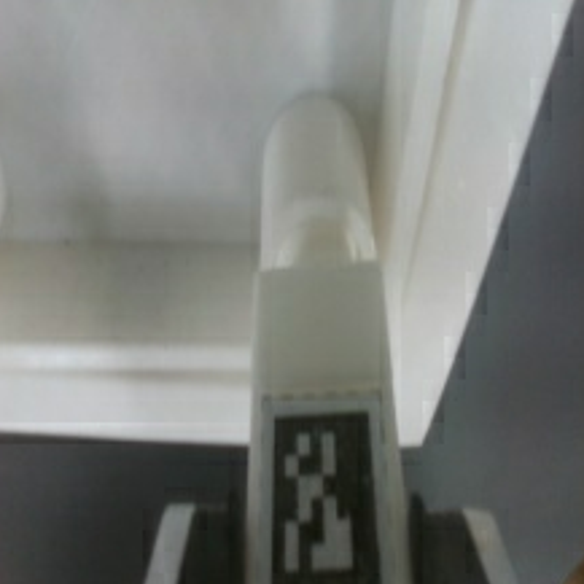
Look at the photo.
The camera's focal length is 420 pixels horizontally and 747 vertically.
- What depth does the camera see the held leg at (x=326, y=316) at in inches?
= 3.3
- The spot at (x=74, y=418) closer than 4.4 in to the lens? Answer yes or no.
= no
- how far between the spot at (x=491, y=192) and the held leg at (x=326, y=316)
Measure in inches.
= 2.1
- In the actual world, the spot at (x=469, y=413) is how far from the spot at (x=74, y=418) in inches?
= 6.7
